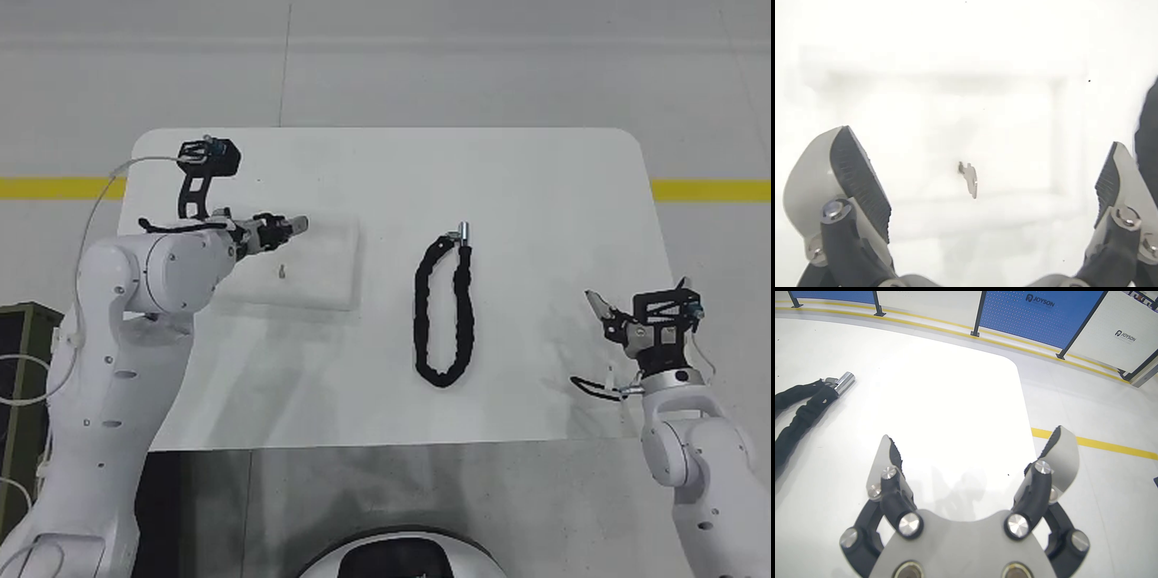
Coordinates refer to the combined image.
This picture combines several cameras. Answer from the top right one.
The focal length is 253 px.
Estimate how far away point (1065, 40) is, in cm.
29.1
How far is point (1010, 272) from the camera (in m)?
0.28
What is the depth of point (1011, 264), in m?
0.28
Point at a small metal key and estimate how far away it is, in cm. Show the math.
Position in the image: (970, 180)
Endpoints: (961, 161), (977, 190)
Span in pixels = √((977 - 961)² + (190 - 161)²) = 33 px
Physical span ≈ 3.3 cm
Depth = focal length · physical span / span in pixels = 253 · 3.3 / 33 = 25.3 cm
